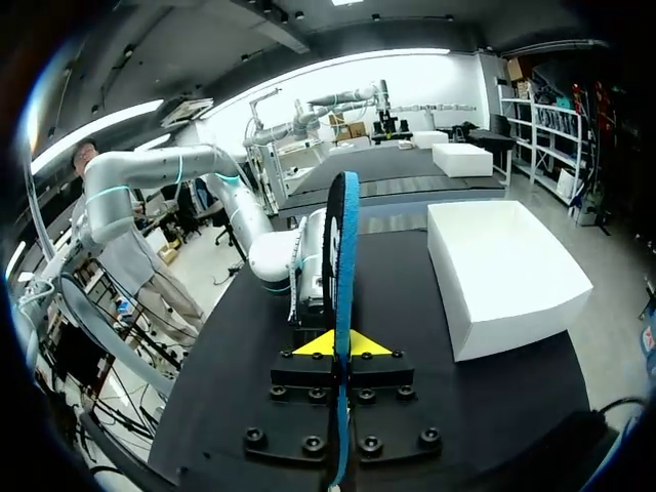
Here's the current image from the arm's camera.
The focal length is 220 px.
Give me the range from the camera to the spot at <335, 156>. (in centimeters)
220.4 cm
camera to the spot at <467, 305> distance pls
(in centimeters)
27.4 cm
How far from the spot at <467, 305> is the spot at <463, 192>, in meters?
0.893 m
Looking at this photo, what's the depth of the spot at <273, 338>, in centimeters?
46.9 cm
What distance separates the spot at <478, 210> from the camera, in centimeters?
47.4 cm
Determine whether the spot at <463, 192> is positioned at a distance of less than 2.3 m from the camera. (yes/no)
yes
